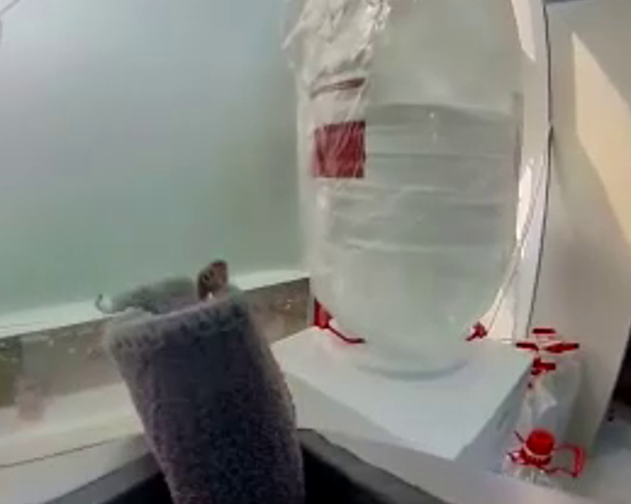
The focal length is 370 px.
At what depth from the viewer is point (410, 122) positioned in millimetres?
334

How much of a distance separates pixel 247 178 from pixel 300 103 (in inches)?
18.55

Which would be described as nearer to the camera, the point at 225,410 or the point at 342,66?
the point at 225,410

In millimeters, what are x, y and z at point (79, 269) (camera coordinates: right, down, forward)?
(-491, 36, 670)

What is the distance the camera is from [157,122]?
73.5 centimetres

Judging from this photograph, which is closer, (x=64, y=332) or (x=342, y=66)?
(x=342, y=66)

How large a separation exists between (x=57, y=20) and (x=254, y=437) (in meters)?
0.845

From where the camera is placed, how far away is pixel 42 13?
52.3 centimetres

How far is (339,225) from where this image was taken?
0.394 metres

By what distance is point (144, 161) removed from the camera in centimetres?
73.3

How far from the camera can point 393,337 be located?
15.81 inches

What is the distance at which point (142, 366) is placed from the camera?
0.063m

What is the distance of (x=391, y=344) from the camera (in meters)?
0.413

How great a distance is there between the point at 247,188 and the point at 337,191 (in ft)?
1.918

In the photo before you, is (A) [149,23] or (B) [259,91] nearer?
(A) [149,23]

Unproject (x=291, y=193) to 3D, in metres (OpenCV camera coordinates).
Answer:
(-0.066, -0.165, 1.026)

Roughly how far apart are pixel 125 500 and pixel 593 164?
1.756 metres

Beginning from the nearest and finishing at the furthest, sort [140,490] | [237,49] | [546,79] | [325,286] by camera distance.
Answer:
[140,490] < [325,286] < [237,49] < [546,79]

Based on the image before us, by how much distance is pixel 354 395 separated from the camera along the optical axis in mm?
391

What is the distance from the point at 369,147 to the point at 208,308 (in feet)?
1.041

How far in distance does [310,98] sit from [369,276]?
21.6 cm

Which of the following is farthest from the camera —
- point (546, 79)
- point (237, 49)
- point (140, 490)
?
point (546, 79)

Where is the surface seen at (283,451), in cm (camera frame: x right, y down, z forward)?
(-0.6, 4.3, 7.4)
